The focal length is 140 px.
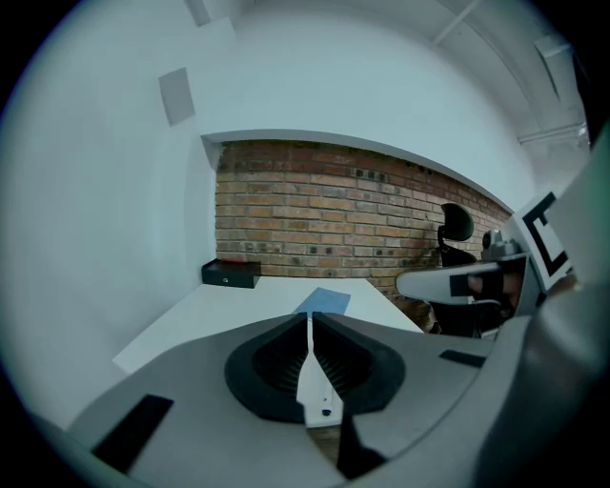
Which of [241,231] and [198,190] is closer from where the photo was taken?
[198,190]

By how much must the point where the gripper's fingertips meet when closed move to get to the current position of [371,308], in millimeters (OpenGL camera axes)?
(225, -182, -362)

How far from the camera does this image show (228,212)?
0.66 meters

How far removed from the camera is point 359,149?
0.66 meters

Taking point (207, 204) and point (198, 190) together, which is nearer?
point (198, 190)

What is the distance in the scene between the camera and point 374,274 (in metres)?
0.76

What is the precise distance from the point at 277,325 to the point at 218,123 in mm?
760

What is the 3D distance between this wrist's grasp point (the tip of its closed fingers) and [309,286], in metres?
0.55

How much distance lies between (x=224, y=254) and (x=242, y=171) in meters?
0.43

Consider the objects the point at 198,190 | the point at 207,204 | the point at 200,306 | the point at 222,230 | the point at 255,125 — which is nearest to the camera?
the point at 200,306

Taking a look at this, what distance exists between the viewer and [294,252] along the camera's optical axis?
2.336 ft

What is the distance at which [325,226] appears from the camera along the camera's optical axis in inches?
27.77

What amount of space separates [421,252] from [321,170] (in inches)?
30.75

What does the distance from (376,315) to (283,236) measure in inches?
20.43

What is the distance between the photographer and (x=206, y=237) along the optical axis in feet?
1.98

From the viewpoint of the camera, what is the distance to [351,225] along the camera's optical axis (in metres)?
0.71

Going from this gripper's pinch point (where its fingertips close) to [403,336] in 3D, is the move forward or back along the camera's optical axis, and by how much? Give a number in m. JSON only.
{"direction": "back", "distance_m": 0.053}

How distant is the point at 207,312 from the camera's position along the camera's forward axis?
1.252 feet

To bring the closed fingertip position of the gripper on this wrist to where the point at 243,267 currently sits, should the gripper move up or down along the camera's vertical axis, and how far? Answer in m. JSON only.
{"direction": "down", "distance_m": 0.056}

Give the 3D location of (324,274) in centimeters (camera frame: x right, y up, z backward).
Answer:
(9.2, -16.5, -74.1)

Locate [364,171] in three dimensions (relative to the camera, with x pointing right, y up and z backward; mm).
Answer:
(300, 379, -679)

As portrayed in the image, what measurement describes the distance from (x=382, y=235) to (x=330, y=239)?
0.30 m

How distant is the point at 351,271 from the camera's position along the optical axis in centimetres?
74.9

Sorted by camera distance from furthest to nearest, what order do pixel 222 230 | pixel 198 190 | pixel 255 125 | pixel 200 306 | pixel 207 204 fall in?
pixel 222 230, pixel 207 204, pixel 198 190, pixel 255 125, pixel 200 306

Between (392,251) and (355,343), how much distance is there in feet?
2.73

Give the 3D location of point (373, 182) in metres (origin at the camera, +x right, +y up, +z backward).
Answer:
(0.349, 0.322, -0.691)
